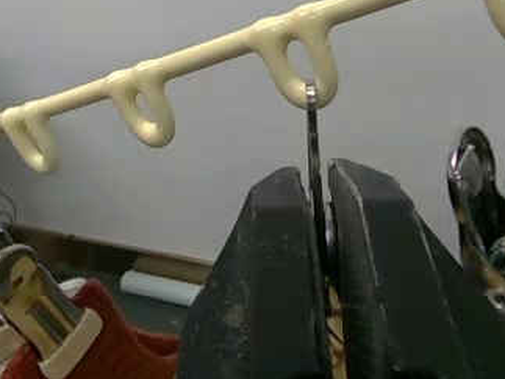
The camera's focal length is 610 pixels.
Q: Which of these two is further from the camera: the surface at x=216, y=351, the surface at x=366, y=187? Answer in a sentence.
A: Between the surface at x=216, y=351 and the surface at x=366, y=187, the more distant from the lens is the surface at x=366, y=187.
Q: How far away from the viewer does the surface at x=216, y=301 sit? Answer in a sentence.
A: In camera coordinates, the surface at x=216, y=301 has a depth of 7.2 cm.
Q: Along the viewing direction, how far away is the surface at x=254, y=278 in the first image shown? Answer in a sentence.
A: The camera sees the surface at x=254, y=278 in the first image shown at a depth of 7.1 cm.
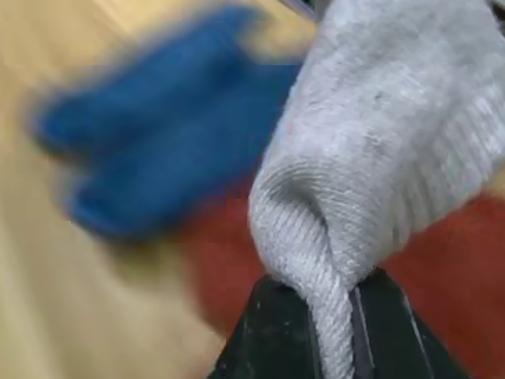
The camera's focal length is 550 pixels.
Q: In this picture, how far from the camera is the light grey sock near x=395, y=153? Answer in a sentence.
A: The distance between the camera and the light grey sock near x=395, y=153 comes out to 8.0 cm.
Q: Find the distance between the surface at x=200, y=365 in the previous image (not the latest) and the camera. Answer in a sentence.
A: By my estimate, the surface at x=200, y=365 in the previous image (not the latest) is 6.6 cm from the camera.
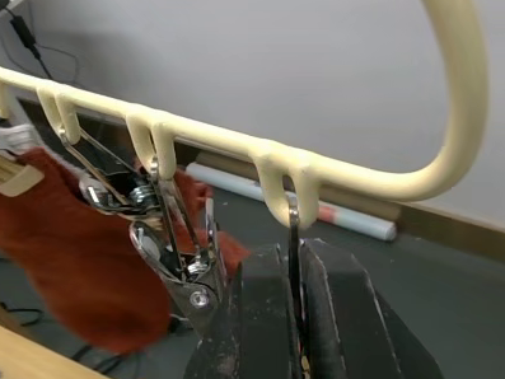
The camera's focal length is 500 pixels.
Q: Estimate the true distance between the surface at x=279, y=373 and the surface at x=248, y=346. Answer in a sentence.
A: The 3D distance between the surface at x=279, y=373 and the surface at x=248, y=346 comes to 0.6 cm.
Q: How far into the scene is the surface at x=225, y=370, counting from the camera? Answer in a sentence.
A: The surface at x=225, y=370 lies at roughly 6.4 cm from the camera.
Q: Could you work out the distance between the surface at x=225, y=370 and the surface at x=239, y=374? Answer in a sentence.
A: Measured point to point, the surface at x=225, y=370 and the surface at x=239, y=374 are 0.2 cm apart.
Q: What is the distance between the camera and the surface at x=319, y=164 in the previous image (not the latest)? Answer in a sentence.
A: The estimated depth of the surface at x=319, y=164 in the previous image (not the latest) from the camera is 7.8 cm.
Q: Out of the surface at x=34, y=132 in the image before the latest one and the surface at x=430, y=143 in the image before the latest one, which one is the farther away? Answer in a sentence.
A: Of the surface at x=34, y=132 in the image before the latest one and the surface at x=430, y=143 in the image before the latest one, the one with the larger depth is the surface at x=34, y=132 in the image before the latest one.
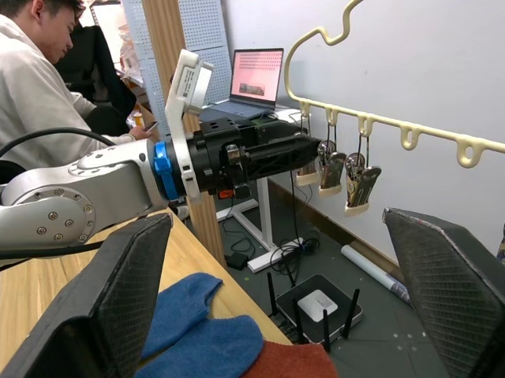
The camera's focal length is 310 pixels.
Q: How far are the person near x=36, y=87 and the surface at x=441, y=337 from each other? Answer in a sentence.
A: The vector from the person near x=36, y=87 to the surface at x=441, y=337 has a length of 98.6 cm.
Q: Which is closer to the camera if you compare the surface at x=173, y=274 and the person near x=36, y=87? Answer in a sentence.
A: Looking at the surface at x=173, y=274 and the person near x=36, y=87, what sits nearer the lens is the surface at x=173, y=274.
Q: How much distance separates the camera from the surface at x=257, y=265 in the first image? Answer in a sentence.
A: The range from the camera to the surface at x=257, y=265 in the first image is 7.2 cm.
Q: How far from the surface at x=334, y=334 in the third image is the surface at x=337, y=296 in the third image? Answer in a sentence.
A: The distance from the surface at x=337, y=296 in the third image to the surface at x=334, y=334 in the third image is 0.8 cm.
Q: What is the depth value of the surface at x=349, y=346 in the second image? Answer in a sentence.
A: The distance between the camera and the surface at x=349, y=346 in the second image comes out to 7.0 cm.
